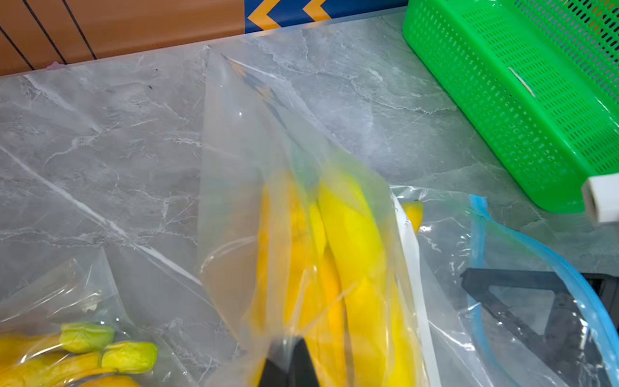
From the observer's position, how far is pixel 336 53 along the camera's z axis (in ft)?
1.406

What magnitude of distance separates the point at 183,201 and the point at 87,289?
0.353 ft

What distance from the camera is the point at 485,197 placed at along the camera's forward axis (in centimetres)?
37.8

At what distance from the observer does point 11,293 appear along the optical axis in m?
0.266

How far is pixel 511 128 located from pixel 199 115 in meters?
0.346

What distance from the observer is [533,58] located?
0.481 m

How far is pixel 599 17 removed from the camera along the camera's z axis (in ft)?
1.436

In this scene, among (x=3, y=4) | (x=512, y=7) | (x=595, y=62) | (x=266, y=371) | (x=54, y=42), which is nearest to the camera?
(x=266, y=371)

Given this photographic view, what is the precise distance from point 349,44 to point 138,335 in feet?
1.327

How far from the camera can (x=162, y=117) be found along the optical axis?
35.1 cm

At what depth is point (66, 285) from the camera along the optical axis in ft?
0.904

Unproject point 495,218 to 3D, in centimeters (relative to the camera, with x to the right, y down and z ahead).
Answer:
(20.5, 2.5, 37.0)

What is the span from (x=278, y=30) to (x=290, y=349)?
0.425 metres

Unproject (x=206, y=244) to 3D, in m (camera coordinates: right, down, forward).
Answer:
(-0.100, 0.045, 0.306)

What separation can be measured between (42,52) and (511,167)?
0.570 m

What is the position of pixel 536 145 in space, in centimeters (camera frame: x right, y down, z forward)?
(22.9, -4.6, 33.6)

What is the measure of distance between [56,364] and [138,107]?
0.799 feet

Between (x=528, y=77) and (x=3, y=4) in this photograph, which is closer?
(x=3, y=4)

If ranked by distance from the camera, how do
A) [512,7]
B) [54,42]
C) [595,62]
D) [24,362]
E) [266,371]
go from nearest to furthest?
[266,371] → [24,362] → [54,42] → [595,62] → [512,7]

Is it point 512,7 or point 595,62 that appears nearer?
point 595,62

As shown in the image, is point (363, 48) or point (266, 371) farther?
point (363, 48)

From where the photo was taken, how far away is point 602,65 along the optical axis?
1.478 ft

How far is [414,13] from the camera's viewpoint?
0.407 metres
